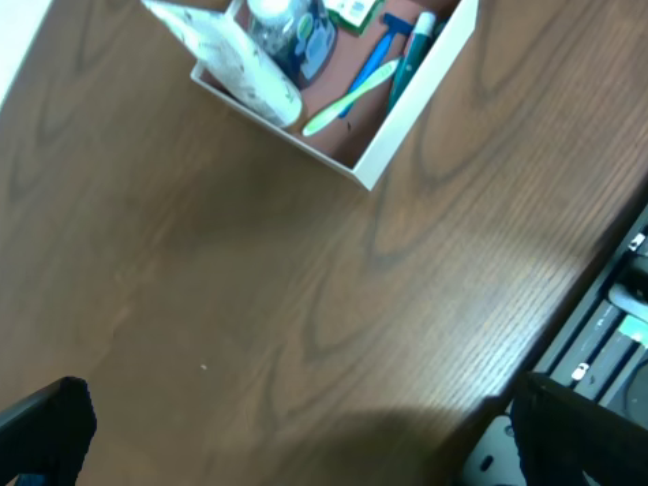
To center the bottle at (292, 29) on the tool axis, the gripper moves 0 cm to the right and 7 cm up.
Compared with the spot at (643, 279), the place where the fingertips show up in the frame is lower.
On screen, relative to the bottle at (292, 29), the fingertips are lower.
